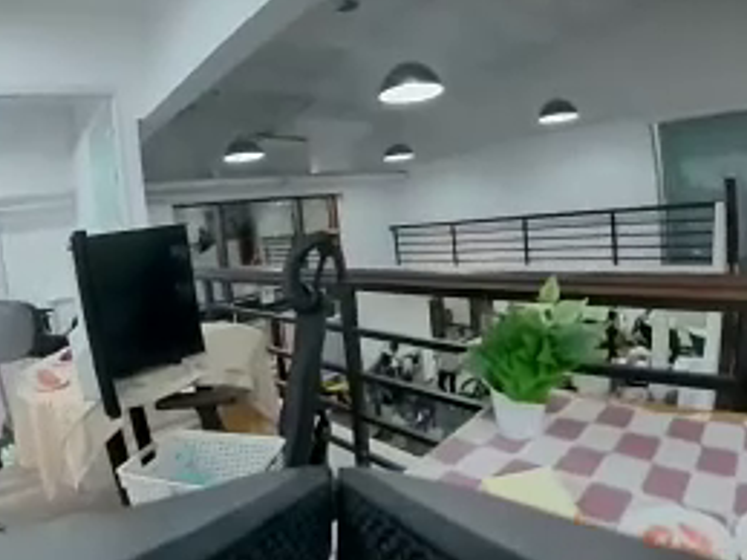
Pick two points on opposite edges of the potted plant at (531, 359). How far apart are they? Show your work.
Physical size ~ 14.9 cm
Endpoints: (488, 328), (563, 382)
Apparent size = sqrt((563 - 488)**2 + (382 - 328)**2) = 92 px
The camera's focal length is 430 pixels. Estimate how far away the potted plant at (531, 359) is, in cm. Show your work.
Depth = focal length * physical size / apparent size = 430 * 14.9 / 92 = 69.6 cm
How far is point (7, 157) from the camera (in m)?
2.91
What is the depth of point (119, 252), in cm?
130.4
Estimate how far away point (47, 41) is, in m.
2.61
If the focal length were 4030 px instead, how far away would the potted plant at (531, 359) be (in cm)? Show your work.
Depth = focal length * physical size / apparent size = 4030 * 14.9 / 92 = 652.7 cm
